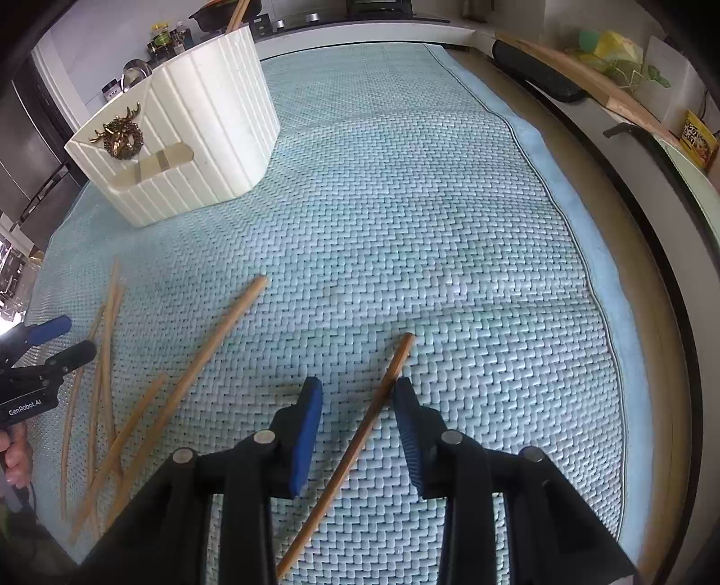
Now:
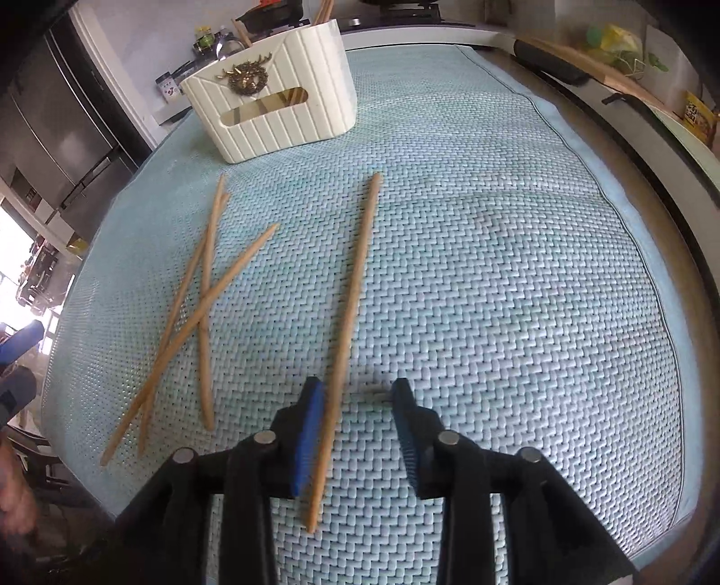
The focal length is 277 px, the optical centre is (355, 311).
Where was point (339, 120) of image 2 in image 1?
[239, 175]
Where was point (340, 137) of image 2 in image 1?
[245, 197]
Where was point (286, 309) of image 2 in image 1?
hidden
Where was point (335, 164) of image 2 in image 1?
[223, 256]
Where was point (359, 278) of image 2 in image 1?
hidden
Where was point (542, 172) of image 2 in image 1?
[511, 260]
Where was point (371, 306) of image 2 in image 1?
hidden
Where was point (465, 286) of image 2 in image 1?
[358, 478]
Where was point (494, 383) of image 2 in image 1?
[378, 573]
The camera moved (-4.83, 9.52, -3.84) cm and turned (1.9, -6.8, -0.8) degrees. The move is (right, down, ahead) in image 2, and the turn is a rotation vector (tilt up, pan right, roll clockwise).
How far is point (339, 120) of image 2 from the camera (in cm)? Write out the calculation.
Same point in image 1: (239, 175)
Lens distortion: too large to triangulate
Estimated depth ≈ 23.0 cm
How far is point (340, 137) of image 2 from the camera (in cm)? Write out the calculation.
Same point in image 1: (245, 197)
Lens distortion: too large to triangulate
Estimated depth ≈ 24.8 cm
